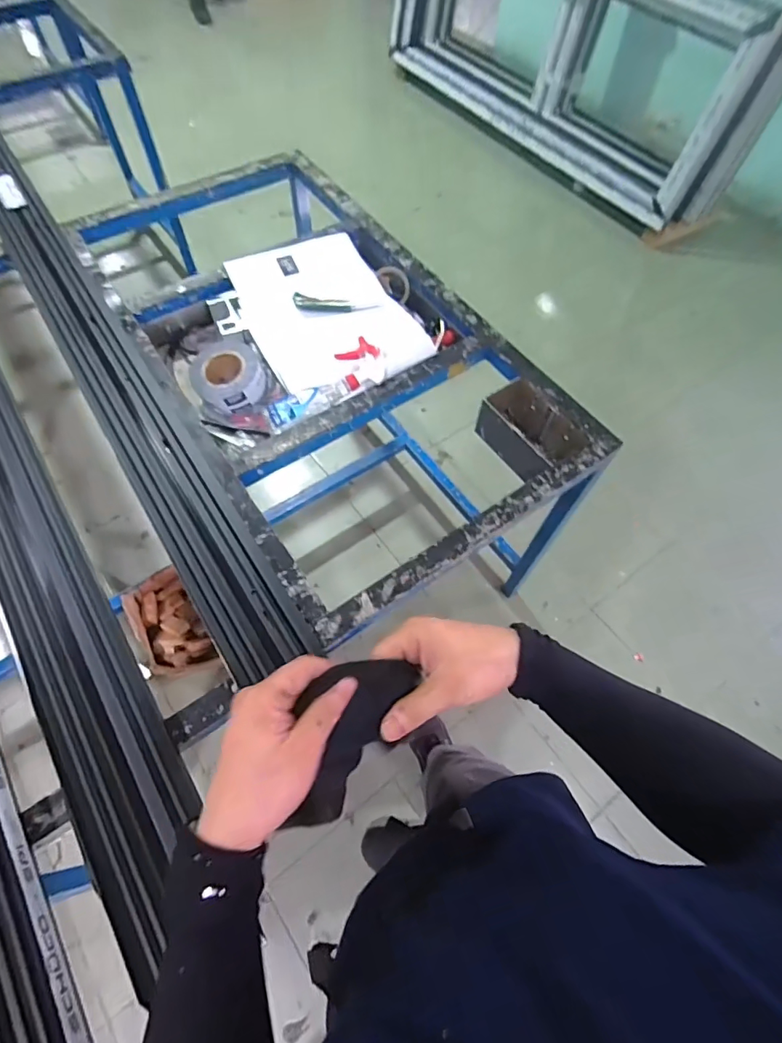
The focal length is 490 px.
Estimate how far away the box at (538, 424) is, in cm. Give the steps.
Edge pixels: (490, 394), (560, 464)
Actual size: about 19.9 cm
Size in the image = sqrt((560 - 490)^2 + (464 - 394)^2) = 99 px
Depth = focal length * actual size / size in the image = 490 * 19.9 / 99 = 98.5 cm
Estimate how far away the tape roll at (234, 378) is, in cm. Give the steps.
Edge pixels: (189, 378), (269, 378)
Actual size: about 16.4 cm
Size in the image = 269 - 189 = 80 px
Depth = focal length * actual size / size in the image = 490 * 16.4 / 80 = 100.4 cm
